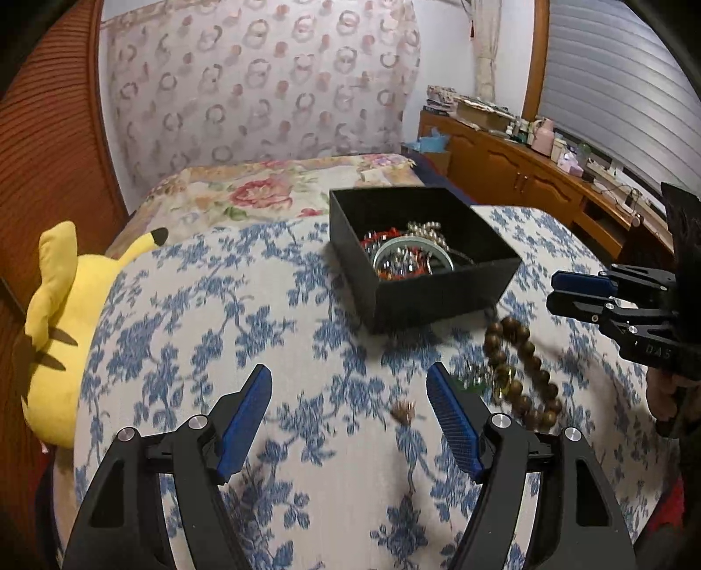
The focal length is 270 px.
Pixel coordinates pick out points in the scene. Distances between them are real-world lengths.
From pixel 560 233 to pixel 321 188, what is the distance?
87.7cm

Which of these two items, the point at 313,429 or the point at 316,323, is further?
the point at 316,323

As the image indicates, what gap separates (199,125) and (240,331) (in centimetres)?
196.6

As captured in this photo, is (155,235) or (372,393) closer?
(372,393)

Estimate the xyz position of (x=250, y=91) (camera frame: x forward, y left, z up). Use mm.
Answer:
(1351, 681, 1417)

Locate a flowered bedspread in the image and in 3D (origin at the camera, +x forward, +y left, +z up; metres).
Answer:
(272, 193), at (0.970, 0.305, 0.409)

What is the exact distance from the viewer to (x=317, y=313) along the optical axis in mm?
208

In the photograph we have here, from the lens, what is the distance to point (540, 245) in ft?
1.01

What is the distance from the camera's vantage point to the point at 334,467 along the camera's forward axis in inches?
5.16

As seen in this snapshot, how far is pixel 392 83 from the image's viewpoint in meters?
1.55

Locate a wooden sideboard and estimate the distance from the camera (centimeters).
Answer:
(526, 176), 114.4 centimeters

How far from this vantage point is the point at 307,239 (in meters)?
0.27

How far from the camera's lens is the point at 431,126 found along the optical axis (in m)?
1.77

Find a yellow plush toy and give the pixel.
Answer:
(57,316)

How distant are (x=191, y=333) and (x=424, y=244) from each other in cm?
20.7

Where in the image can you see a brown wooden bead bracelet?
[522,373]

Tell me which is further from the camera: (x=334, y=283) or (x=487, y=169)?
(x=487, y=169)

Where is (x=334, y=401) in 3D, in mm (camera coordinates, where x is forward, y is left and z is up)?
(160, 10, -65)

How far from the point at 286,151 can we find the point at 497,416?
2114 millimetres

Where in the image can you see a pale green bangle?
(412,254)

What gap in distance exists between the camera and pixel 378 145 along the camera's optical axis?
1.93m

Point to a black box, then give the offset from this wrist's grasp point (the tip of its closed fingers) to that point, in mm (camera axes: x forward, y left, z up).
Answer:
(438,298), offset (52, -62, 34)

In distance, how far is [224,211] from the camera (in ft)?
2.81
